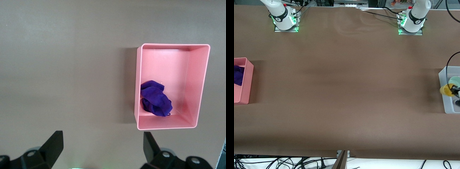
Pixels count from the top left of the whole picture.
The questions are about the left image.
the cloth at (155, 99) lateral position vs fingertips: 18.1 centimetres to the right
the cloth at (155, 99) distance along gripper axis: 38.3 centimetres
